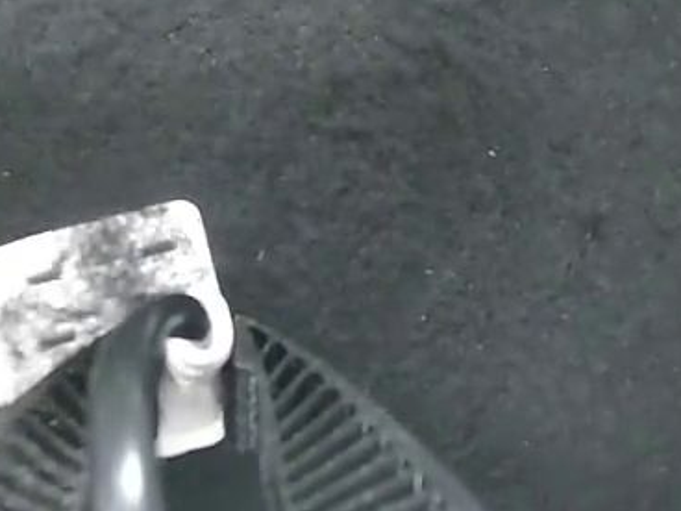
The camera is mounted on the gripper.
Is pixel (x=485, y=15) further back in the scene than pixel (x=185, y=426)?
Answer:
Yes
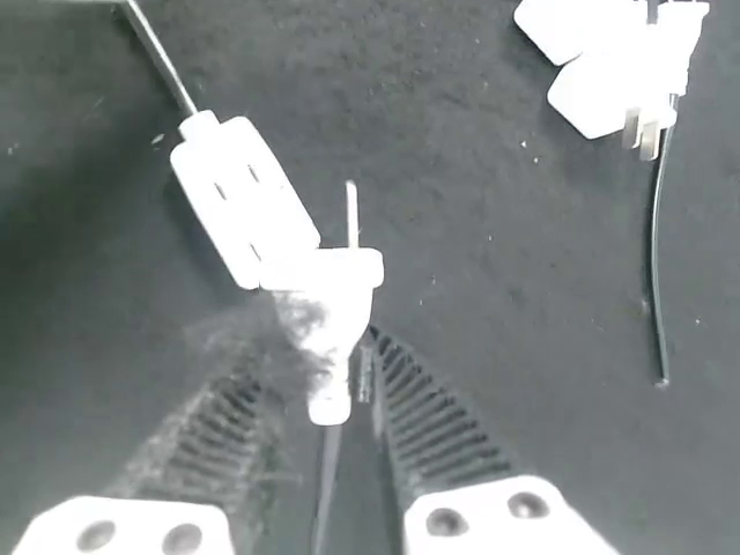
Is pixel (x=235, y=78) further back in the scene than pixel (x=689, y=170)?
Answer:
No
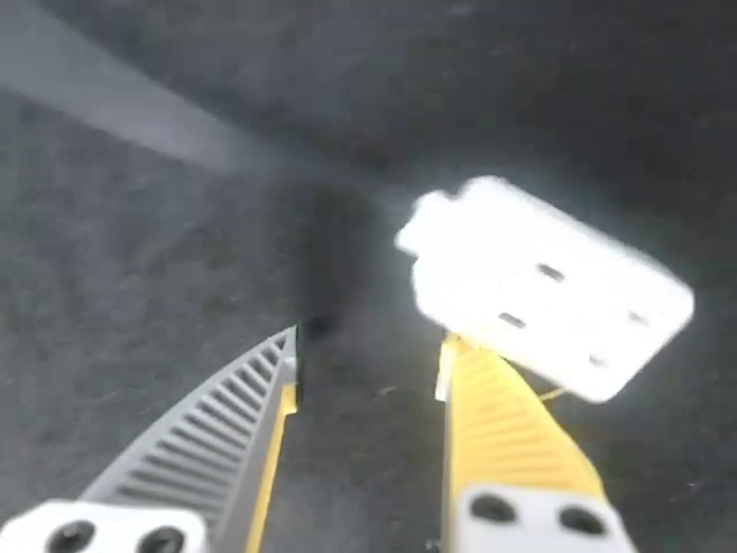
Is pixel (x=557, y=497) further back in the scene than pixel (x=223, y=186)?
Answer:
No
